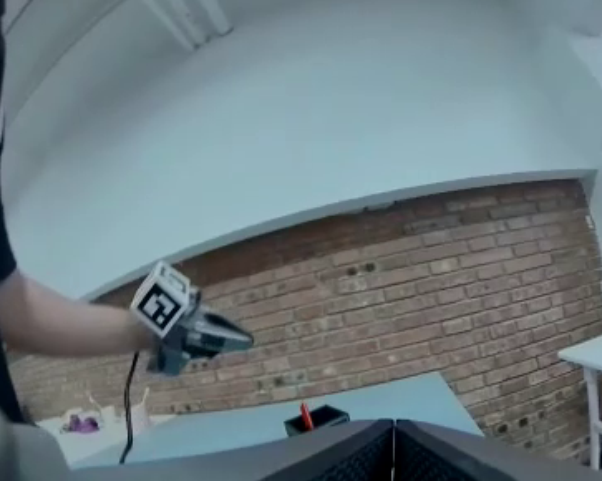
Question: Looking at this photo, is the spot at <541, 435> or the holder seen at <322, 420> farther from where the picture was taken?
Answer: spot at <541, 435>

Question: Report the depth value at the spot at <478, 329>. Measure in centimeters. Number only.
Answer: 69.3

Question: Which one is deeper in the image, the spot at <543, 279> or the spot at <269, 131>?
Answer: spot at <269, 131>

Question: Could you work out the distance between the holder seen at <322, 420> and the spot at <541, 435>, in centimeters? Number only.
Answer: 97.5

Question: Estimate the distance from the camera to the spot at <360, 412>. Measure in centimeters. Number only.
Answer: 55.6

